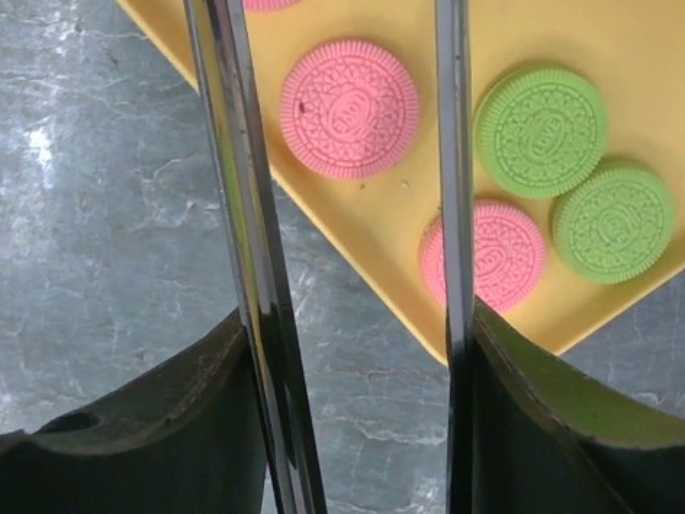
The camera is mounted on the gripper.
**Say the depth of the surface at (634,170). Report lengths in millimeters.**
Around 210 millimeters

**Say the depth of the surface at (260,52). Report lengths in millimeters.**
Around 193 millimeters

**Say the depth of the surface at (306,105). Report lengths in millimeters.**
Around 195 millimeters

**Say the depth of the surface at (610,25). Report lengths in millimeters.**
Around 197 millimeters

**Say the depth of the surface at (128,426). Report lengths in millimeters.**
Around 75 millimeters

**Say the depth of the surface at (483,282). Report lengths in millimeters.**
Around 224 millimeters

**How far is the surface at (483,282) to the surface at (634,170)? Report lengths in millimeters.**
Around 65 millimeters

